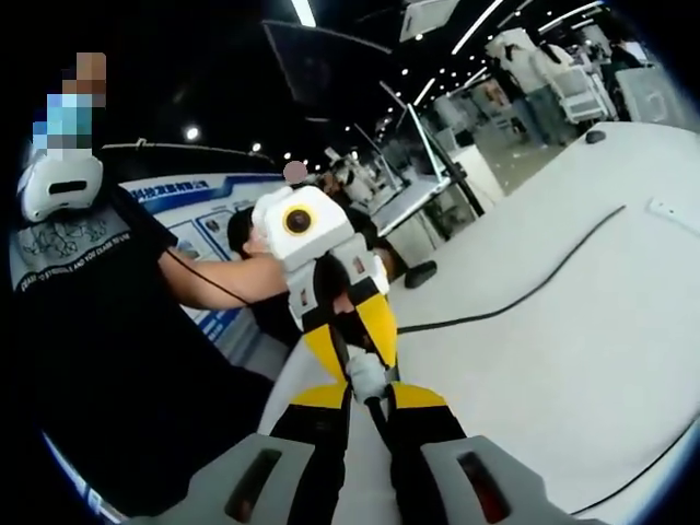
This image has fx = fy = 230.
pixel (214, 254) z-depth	1.621 metres.
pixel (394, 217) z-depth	0.696 metres.
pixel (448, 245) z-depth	0.633 metres.
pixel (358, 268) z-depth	0.186 metres.
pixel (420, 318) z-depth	0.468 metres.
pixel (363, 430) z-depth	0.297 metres.
